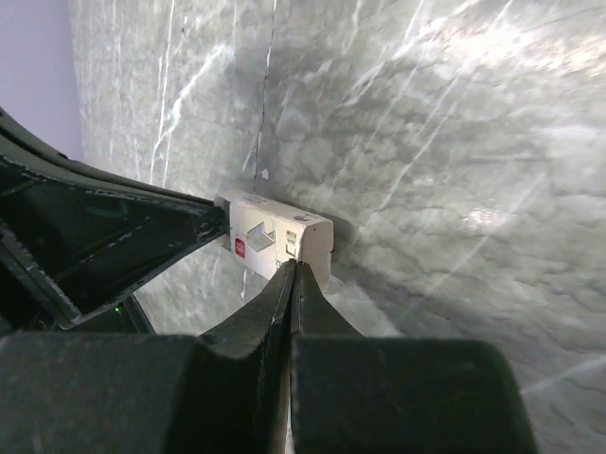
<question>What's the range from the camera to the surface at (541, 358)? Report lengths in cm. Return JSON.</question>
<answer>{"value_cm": 10.3}</answer>
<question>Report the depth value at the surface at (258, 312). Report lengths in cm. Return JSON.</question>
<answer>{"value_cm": 9.2}</answer>
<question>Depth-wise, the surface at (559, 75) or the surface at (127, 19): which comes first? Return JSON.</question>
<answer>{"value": "surface at (559, 75)"}</answer>
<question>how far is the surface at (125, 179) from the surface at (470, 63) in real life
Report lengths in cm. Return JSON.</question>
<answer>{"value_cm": 15.4}</answer>
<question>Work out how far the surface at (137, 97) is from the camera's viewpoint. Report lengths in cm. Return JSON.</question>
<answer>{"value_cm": 34.0}</answer>
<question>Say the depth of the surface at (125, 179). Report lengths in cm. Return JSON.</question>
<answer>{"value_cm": 17.8}</answer>
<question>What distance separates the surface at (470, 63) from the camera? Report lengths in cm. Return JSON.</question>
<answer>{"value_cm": 10.5}</answer>
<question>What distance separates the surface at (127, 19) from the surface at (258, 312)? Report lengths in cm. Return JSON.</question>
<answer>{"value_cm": 34.7}</answer>
